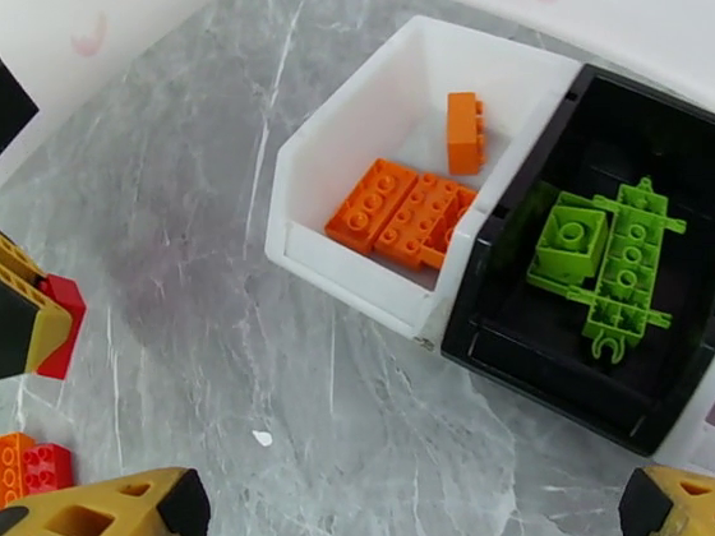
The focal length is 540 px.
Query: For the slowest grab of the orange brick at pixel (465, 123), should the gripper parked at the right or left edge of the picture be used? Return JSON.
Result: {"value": "left"}
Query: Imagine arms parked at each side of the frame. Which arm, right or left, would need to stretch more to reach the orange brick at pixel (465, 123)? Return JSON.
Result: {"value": "left"}
